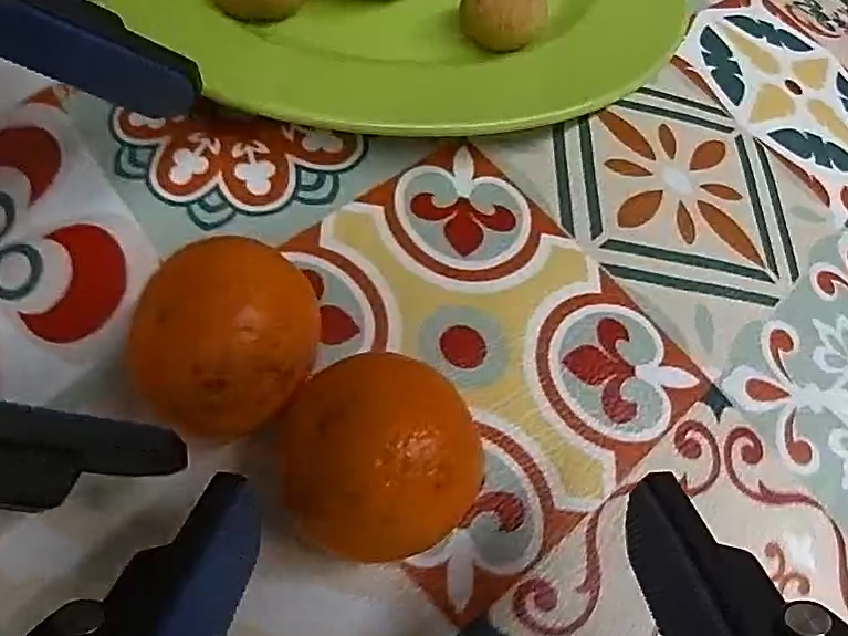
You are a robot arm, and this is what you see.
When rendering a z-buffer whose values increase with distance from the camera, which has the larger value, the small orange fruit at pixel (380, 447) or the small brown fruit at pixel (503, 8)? the small brown fruit
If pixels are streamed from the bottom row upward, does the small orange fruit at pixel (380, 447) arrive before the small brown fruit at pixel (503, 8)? yes
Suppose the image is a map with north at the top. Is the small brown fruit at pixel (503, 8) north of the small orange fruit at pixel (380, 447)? yes
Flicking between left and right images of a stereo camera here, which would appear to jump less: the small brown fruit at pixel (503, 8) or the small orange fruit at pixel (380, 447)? the small brown fruit
